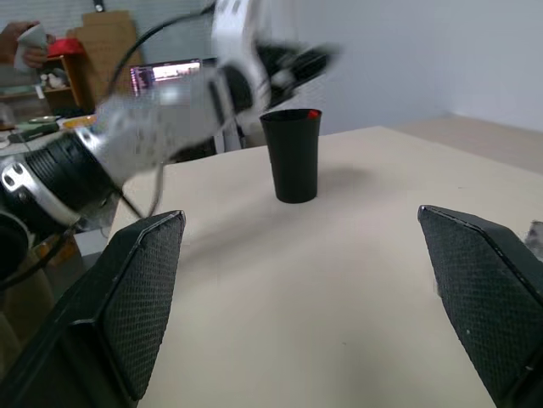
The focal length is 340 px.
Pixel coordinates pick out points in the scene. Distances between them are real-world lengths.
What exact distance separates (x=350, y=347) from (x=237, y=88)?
0.238 meters

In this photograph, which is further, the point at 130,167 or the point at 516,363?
the point at 130,167

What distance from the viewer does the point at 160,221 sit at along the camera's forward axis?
86mm

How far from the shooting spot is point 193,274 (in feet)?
1.075

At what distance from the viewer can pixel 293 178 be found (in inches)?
17.01

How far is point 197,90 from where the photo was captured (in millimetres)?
286

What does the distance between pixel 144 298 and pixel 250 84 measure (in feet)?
0.904

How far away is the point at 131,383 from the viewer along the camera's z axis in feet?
0.213

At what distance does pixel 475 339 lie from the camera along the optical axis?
0.240 feet

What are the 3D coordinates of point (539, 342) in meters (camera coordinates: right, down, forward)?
(0.047, 0.024, 0.057)

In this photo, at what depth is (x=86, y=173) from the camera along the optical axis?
262 mm

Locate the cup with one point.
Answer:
(293, 155)

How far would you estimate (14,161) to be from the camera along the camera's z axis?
250 mm

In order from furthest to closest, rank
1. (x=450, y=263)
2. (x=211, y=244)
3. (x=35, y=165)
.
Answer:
(x=211, y=244) > (x=35, y=165) > (x=450, y=263)

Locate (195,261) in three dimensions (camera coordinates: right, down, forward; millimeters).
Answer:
(-75, 60, 348)

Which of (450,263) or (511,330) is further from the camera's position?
(450,263)

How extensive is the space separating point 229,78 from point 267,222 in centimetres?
17.7
